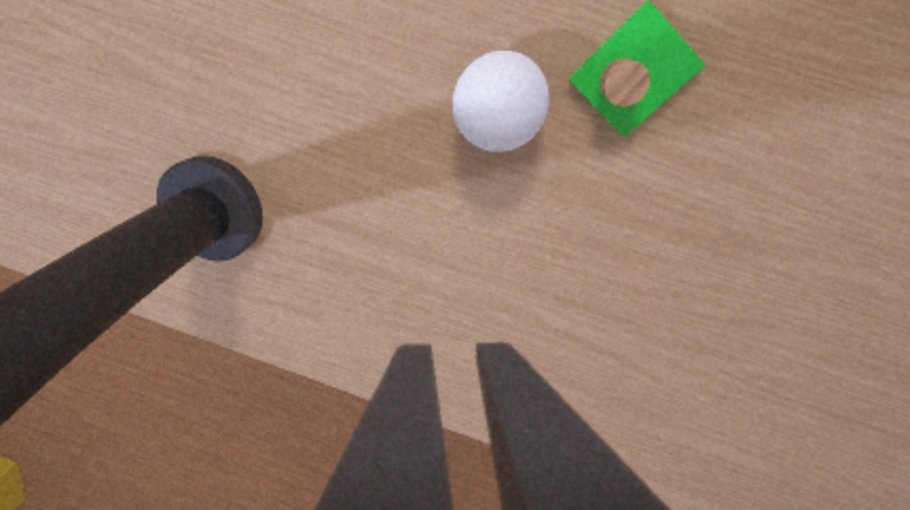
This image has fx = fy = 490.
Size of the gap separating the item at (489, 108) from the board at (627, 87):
0.020 metres
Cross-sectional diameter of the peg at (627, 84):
0.026 metres
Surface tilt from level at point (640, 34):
0°
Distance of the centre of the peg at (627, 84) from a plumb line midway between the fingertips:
0.074 metres
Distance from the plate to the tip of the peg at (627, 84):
0.024 metres
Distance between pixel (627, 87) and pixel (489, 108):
0.086 metres
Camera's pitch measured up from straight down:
25°
